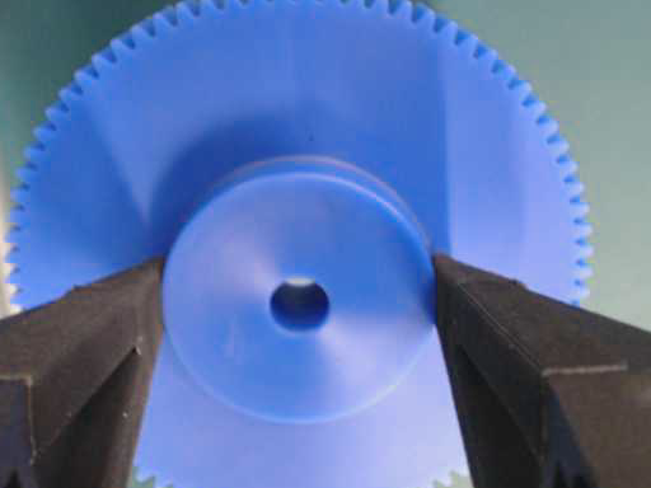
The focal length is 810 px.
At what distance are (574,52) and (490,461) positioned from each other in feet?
0.502

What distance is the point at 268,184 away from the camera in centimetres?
14.7

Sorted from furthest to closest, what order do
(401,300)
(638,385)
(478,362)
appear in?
1. (401,300)
2. (478,362)
3. (638,385)

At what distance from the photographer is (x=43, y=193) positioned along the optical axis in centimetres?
16.3

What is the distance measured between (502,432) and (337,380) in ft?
0.128

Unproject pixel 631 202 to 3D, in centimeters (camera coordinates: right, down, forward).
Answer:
(9.7, -1.3, 25.7)

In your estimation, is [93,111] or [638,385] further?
[93,111]

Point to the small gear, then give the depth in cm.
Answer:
[312, 116], 16.0 cm

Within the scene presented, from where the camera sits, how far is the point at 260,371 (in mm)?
159

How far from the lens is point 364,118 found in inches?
6.30

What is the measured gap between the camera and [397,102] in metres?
0.160

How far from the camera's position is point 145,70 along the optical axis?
0.513 feet

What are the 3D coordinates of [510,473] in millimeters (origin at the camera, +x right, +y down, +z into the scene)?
(29, 35, 125)

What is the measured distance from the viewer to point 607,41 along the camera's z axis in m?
0.241

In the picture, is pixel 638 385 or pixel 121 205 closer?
pixel 638 385

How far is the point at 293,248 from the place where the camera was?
5.94 inches

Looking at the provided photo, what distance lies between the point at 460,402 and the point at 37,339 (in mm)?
71

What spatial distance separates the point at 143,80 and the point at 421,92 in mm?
54
